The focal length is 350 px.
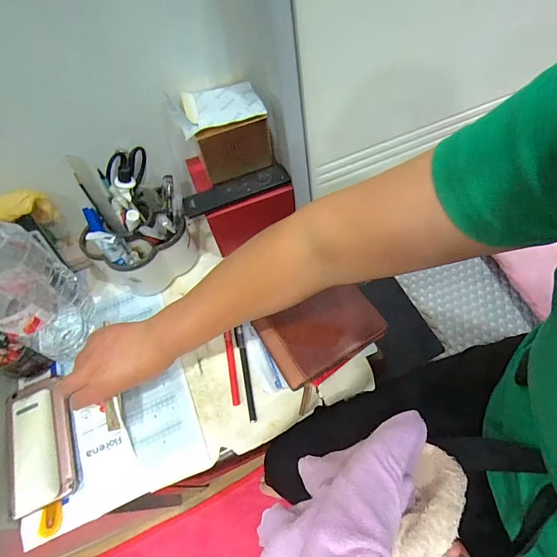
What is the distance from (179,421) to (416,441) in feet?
0.955

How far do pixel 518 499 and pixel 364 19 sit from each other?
50.9 centimetres

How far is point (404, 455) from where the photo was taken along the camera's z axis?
28.1 cm

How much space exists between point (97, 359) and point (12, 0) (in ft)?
1.554

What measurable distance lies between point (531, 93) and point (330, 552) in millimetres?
306

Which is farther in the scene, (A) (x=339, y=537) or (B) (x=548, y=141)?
(A) (x=339, y=537)

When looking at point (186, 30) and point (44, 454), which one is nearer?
point (44, 454)

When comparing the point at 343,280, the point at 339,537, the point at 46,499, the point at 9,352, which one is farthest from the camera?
the point at 9,352

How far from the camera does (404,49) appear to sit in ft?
1.454

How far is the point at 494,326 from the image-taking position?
580mm

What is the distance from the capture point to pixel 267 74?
0.439m

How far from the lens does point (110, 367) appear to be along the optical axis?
391mm

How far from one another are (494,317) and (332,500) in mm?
474

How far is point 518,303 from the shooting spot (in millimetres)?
589

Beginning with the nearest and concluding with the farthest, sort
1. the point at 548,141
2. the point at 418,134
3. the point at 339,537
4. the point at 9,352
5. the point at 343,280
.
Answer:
the point at 548,141, the point at 339,537, the point at 343,280, the point at 9,352, the point at 418,134

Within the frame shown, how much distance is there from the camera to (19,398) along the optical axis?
458 mm

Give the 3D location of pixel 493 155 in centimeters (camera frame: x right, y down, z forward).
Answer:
(12.5, -7.1, 20.3)

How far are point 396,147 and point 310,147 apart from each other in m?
0.141

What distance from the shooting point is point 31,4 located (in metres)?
0.457

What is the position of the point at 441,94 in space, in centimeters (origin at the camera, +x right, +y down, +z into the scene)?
(23.3, -26.2, 49.9)

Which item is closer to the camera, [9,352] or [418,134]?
[9,352]

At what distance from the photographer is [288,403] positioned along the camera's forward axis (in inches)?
17.60

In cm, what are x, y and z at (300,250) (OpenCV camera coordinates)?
(1.9, -2.5, 30.5)
